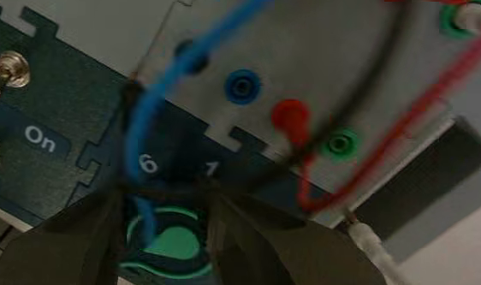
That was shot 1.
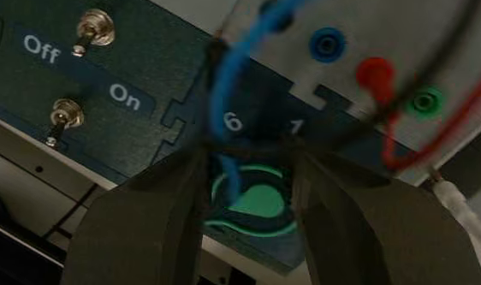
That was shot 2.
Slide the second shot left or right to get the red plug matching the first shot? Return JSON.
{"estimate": "left"}
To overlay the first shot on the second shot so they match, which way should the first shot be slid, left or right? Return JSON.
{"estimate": "right"}
